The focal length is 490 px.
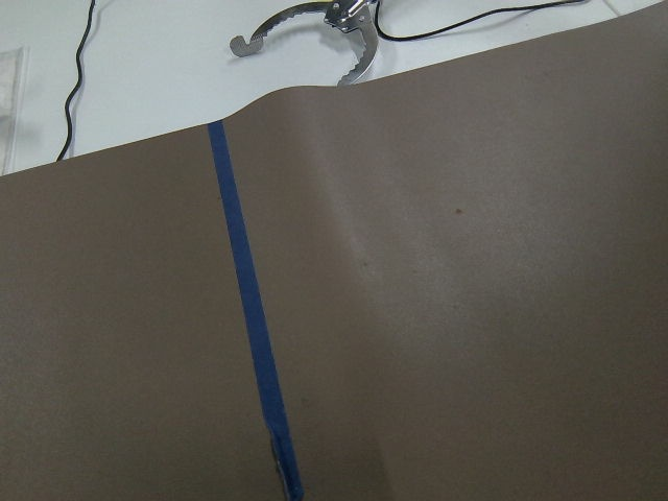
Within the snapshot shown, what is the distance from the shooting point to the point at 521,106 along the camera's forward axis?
0.305 m

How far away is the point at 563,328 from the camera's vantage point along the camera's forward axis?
232mm

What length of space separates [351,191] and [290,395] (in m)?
0.120

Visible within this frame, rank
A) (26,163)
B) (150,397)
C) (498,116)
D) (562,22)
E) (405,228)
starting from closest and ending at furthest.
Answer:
(150,397)
(405,228)
(498,116)
(26,163)
(562,22)

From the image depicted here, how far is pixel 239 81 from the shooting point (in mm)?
494

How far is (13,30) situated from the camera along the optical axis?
56.5 cm

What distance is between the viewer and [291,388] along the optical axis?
0.748 ft

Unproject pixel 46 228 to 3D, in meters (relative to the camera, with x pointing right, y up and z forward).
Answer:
(-0.172, 0.015, 0.289)

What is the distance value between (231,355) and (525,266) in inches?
6.12

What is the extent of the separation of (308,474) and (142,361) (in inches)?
3.91

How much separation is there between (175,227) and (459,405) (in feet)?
0.594

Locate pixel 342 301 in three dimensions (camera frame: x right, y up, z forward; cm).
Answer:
(0.4, -2.4, 24.8)

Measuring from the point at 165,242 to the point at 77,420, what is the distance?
10.0cm

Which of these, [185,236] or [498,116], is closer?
[185,236]

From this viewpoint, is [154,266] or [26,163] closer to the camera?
[154,266]

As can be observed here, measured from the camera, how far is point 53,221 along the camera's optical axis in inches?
11.44

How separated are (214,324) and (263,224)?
6.3 cm

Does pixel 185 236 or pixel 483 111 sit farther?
pixel 483 111

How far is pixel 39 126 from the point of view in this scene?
1.592 ft

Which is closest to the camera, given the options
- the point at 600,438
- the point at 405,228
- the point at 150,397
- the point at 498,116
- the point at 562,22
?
the point at 600,438

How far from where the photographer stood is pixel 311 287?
25.3 cm

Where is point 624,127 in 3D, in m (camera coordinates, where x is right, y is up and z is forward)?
(0.174, 0.075, 0.290)

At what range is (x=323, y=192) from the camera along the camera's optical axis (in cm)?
28.3
